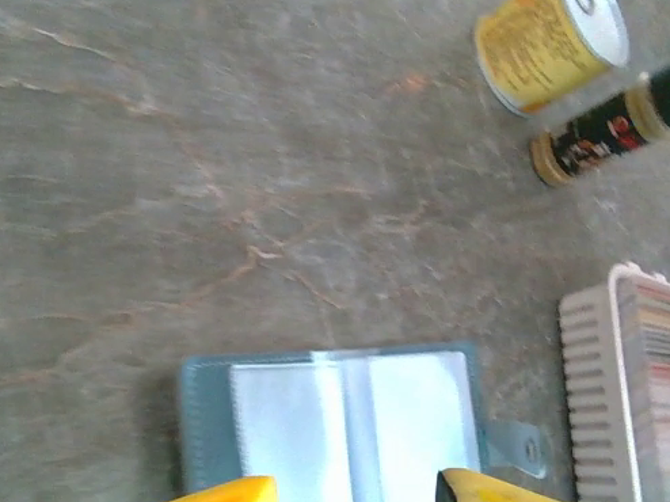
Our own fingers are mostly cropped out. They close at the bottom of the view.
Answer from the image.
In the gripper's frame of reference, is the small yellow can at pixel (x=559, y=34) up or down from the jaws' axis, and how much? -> 8 cm up
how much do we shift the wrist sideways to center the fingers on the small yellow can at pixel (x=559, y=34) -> 12 cm to the right
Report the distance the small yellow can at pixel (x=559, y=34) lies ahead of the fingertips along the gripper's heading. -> about 27 cm
